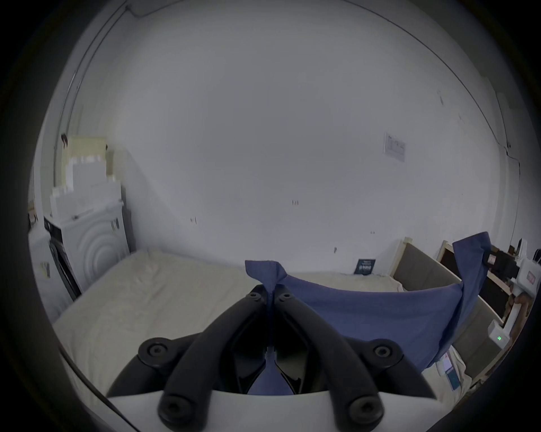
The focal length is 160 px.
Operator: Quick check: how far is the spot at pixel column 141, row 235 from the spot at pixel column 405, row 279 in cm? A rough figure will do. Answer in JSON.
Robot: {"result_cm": 209}
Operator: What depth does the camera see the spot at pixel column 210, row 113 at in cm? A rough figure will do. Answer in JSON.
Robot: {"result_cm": 80}
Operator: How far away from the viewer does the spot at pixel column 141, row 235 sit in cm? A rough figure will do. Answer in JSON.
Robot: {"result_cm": 104}
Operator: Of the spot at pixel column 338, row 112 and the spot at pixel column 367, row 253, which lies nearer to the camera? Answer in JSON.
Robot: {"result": "spot at pixel column 338, row 112"}
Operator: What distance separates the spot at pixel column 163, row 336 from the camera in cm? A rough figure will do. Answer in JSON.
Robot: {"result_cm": 41}
